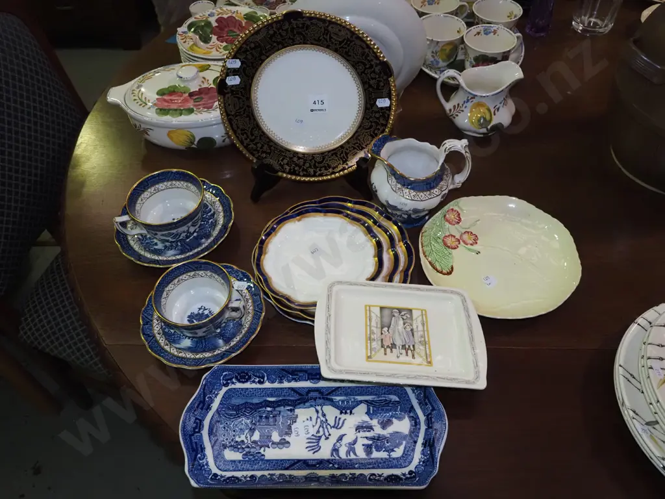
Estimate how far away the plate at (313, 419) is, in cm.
62.5
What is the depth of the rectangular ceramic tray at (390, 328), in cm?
67.3
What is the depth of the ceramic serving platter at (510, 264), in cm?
75.7
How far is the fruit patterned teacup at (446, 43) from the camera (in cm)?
103.0
